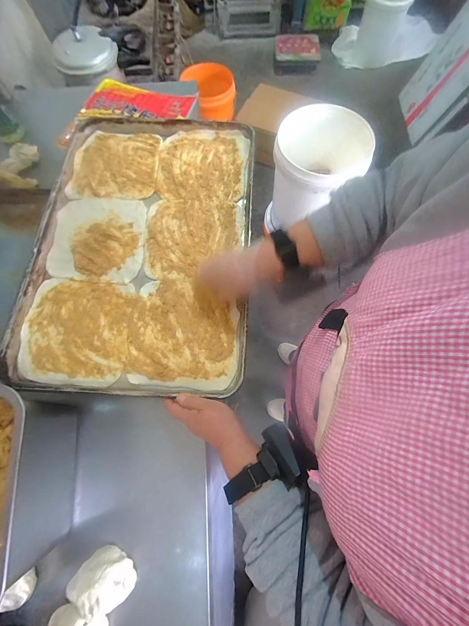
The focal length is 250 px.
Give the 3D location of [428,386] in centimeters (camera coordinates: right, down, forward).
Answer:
(12.3, 4.7, 15.0)

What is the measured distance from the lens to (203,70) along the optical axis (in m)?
1.469

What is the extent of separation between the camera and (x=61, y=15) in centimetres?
145.0

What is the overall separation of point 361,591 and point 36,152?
3.175 ft

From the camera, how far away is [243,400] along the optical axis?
3.989ft

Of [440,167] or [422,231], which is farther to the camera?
[440,167]

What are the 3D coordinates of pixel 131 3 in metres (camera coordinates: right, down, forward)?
(-0.612, -1.841, 1.663)

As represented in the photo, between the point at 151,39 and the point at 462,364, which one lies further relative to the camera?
the point at 151,39

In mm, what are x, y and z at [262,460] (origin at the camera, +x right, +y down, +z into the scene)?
(36, 186, 295)

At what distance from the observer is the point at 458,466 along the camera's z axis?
12.1cm

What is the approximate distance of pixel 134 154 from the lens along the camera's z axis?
593 mm

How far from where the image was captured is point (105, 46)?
3.871ft

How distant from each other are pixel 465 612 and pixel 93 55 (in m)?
1.790

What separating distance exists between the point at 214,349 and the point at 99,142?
1.816 ft

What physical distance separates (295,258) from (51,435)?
18.46 inches

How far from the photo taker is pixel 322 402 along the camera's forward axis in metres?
0.220

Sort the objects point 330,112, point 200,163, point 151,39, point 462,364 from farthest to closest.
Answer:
1. point 151,39
2. point 330,112
3. point 200,163
4. point 462,364

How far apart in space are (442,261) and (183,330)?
14.51 inches

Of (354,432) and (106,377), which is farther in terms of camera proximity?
(106,377)

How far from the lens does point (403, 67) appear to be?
1881mm

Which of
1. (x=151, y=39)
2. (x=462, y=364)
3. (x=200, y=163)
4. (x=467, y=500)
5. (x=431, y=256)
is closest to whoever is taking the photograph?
(x=467, y=500)

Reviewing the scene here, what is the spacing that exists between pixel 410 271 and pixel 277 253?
0.189 meters

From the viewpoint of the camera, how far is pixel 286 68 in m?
2.073
